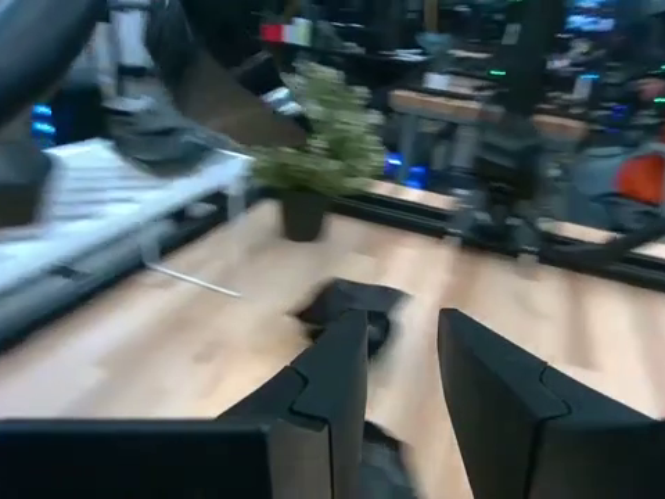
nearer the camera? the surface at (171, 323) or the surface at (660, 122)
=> Should be the surface at (171, 323).
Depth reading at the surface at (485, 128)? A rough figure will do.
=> 23 inches.
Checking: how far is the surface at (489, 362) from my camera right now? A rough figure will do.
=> Around 3 inches.
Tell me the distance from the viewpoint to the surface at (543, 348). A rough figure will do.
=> The surface at (543, 348) sits about 18 inches away.
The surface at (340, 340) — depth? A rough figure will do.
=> About 3 inches from the camera.
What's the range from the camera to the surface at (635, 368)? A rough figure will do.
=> Close to 17 inches.
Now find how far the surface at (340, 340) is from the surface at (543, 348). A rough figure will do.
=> I'd say 17 inches.
